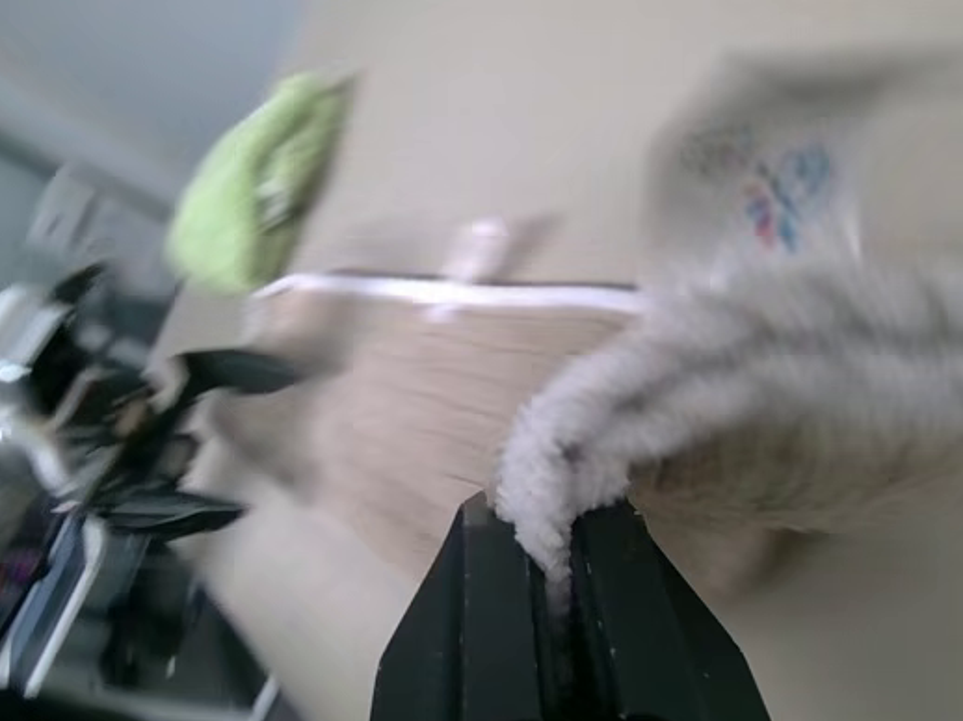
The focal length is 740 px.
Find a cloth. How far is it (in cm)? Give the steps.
Pixel: (235, 229)
Edge pixels: (208, 288), (303, 74)
Size in the image = sqrt((303 - 208)^2 + (288 - 74)^2) = 234 px
True size ≈ 16.9 cm
Depth = focal length * true size / size in the image = 740 * 16.9 / 234 = 53.4 cm
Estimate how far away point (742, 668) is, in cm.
6.7
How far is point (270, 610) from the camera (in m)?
0.36
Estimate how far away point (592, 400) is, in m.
0.08
